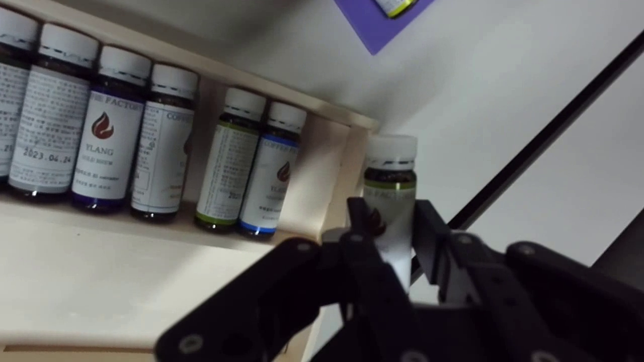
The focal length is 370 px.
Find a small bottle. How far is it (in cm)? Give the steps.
Location: (235, 139)
Edges: (212, 230), (248, 92)
Size in pixels = sqrt((248 - 212)^2 + (230 - 92)^2) = 143 px
Actual size ≈ 8.0 cm
Distance = focal length * actual size / size in pixels = 370 * 8.0 / 143 = 20.7 cm
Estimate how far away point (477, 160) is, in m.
0.298
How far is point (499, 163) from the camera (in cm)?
30.8
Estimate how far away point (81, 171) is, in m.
0.178
